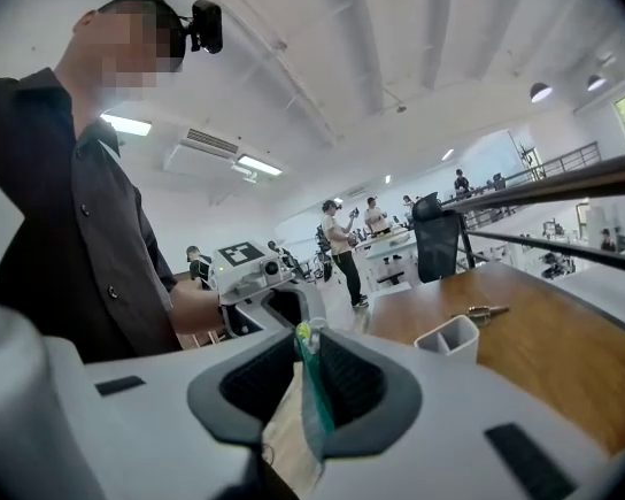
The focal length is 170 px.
Of the two, the spot at (218, 204) and the spot at (174, 207), which is closest to the camera?
=> spot at (174, 207)
Please compute the straight-line distance between the spot at (218, 204) and the spot at (163, 246). (Unit: m) A rough figure will do. Just the number.
=> 1.7
How far into the scene is the spot at (188, 166), counting from the camera, in m? A rough figure will do. Just the number.
=> 2.0
Measure the spot at (188, 166) to the spot at (299, 202), straight line. (Unit: m) A rough figure will do. Just the number.
=> 3.0
